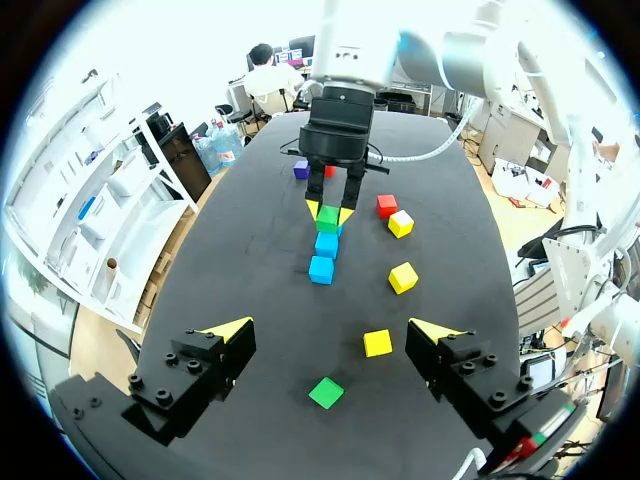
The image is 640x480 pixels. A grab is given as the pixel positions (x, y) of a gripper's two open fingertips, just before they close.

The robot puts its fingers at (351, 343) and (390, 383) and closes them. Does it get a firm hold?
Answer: No

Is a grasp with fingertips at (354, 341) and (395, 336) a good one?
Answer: Yes

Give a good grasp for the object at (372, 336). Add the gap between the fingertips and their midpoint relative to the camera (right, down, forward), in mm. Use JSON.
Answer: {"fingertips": [[356, 347], [394, 342]], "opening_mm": 53, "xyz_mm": [62, 134, 253]}

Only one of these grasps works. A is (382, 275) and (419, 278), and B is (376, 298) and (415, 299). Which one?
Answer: A

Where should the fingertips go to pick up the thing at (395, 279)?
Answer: [[384, 292], [420, 274]]

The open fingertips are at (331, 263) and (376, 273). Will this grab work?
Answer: No

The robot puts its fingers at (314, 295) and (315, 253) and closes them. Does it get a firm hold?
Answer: No

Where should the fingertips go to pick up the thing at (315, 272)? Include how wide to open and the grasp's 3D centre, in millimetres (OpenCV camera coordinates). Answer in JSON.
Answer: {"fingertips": [[306, 271], [340, 275]], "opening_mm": 53, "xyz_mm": [-10, 44, 322]}

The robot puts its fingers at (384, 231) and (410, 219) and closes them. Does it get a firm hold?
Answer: Yes

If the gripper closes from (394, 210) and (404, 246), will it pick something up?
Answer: No

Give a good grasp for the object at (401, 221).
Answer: [[384, 232], [415, 223]]

